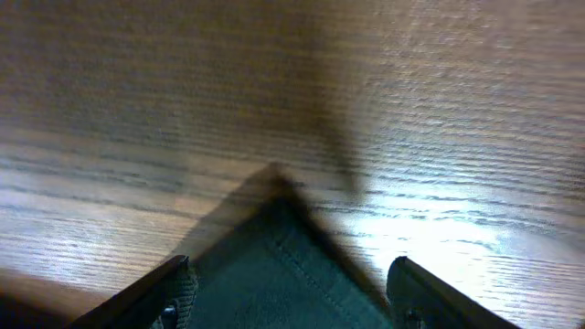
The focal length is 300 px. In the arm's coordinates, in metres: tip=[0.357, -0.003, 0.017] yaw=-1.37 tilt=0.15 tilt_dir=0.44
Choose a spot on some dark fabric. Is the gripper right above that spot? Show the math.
Dark fabric: at (275, 284)
Going straight down, the gripper lands at: (291, 234)
Offset right in the picture ≈ -0.006 m
Offset up in the picture ≈ -0.023 m
Picture right, in the arm's axes = (cos(yaw), sin(yaw)) = (cos(-1.37), sin(-1.37)) = (0.199, -0.980)
Picture up, in the arm's axes = (-sin(yaw), cos(yaw)) = (0.980, 0.199)
Move = offset right × picture right + offset up × picture up = -0.006 × (0.199, -0.980) + (-0.023) × (0.980, 0.199) = (-0.024, 0.001) m
New position = tip + move = (0.357, -0.003) + (-0.024, 0.001) = (0.333, -0.002) m
Distance to move = √((-0.024)² + 0.001²) = 0.024 m
Lined up (within 0.02 m)? 0.024 ≥ 0.02, so no
